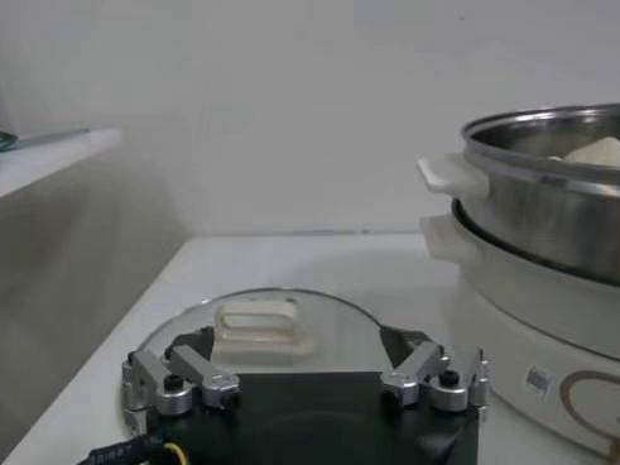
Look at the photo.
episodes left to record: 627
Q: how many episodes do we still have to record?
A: There are 627 episodes left to record.
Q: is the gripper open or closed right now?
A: The gripper is open, with its two fingers spread apart.
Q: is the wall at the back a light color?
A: Yes, the back wall is a plain light grey or white.
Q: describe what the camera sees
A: A two-finger gripper is in front of a round glass lid with a pale handle on a white surface, with a white and metal steamer-style pot on the right and a white shelf on the left.
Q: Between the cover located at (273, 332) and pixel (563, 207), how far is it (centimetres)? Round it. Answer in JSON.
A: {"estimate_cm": 27}
